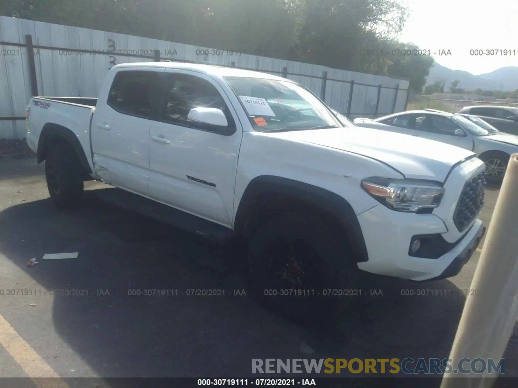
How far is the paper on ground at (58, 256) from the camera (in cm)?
430.9
